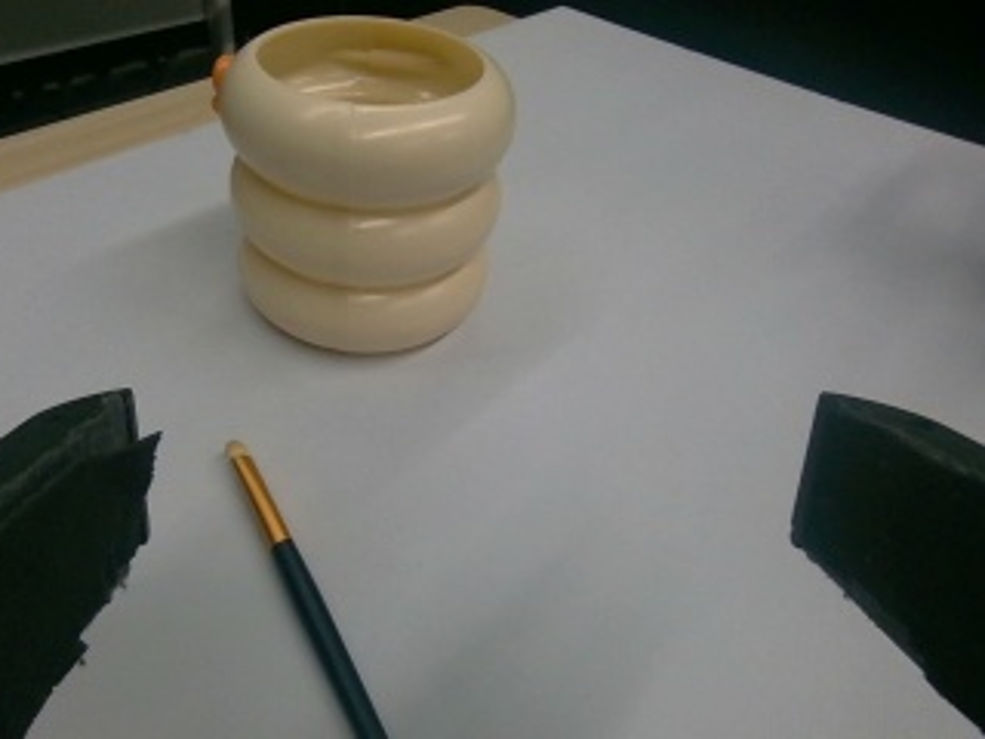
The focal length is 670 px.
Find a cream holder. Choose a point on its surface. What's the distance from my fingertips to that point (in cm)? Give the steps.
Where the fingertips would meet: at (466, 414), depth ≈ 11.4 cm
Cream holder: at (392, 238), depth ≈ 22.6 cm
Ahead = object depth − fingertip depth = 22.6 − 11.4 = 11.2 cm
Right of the fingertips ≈ -1.5 cm
Down from the fingertips ≈ -5.2 cm
Total distance = √(ahead² + right² + down²) = √(11.2² + (-1.5)² + (-5.2)²) = 12.4 cm
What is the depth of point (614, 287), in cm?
31.6
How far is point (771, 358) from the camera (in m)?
0.288
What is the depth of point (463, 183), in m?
0.221
